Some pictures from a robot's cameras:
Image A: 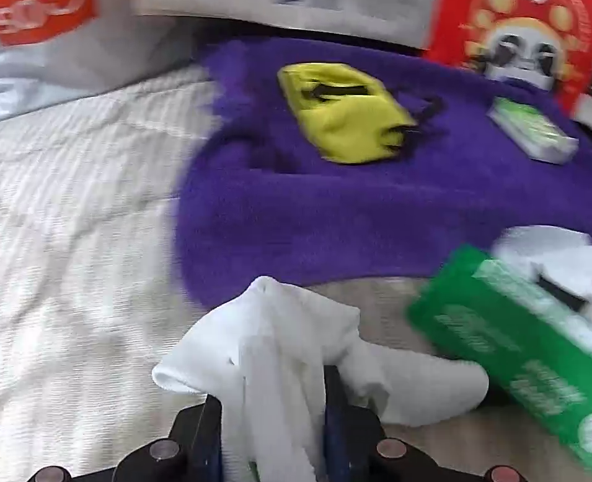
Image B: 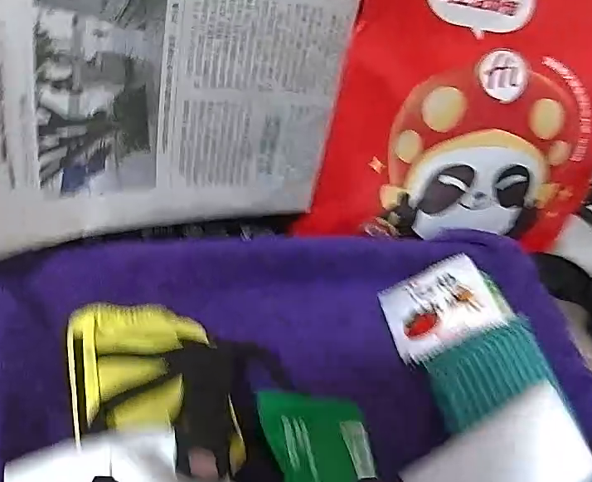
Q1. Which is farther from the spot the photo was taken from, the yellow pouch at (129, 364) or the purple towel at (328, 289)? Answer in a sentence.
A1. In terms of distance to the camera, between the yellow pouch at (129, 364) and the purple towel at (328, 289) the larger belongs to the purple towel.

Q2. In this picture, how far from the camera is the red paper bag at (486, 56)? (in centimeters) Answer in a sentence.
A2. Relative to the camera, the red paper bag at (486, 56) sits at a depth of 27.7cm.

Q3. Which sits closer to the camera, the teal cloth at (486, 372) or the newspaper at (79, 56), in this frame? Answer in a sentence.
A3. Weighing the teal cloth at (486, 372) against the newspaper at (79, 56) for camera distance, the nearer is the newspaper.

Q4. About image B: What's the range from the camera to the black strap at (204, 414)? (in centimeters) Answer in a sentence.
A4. From where the picture was taken, the black strap at (204, 414) is about 19.4cm away.

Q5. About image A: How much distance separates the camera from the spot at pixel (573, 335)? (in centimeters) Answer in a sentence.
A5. The z-distance from the camera to the spot at pixel (573, 335) is 11.6cm.

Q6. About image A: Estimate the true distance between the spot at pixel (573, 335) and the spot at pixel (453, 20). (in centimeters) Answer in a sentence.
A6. The segment joining the spot at pixel (573, 335) and the spot at pixel (453, 20) has a length of 31.4cm.

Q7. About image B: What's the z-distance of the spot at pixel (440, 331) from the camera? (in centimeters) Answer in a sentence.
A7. From the lens, the spot at pixel (440, 331) is about 28.0cm away.

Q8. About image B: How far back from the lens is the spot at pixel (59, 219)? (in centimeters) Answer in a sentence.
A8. Measured from the camera, the spot at pixel (59, 219) is 24.3cm away.

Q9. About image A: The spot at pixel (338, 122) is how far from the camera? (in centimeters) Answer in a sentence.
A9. The photo places the spot at pixel (338, 122) at a depth of 20.3cm.

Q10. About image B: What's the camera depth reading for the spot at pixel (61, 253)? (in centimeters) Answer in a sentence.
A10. Measured from the camera, the spot at pixel (61, 253) is 25.1cm away.

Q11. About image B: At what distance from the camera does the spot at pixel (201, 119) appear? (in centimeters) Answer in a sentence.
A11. The spot at pixel (201, 119) has a depth from the camera of 25.4cm.

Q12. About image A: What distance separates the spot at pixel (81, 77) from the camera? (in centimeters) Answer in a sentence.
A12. The scene depth at the spot at pixel (81, 77) is 24.7cm.

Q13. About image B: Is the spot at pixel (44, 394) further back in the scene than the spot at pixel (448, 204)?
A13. No.

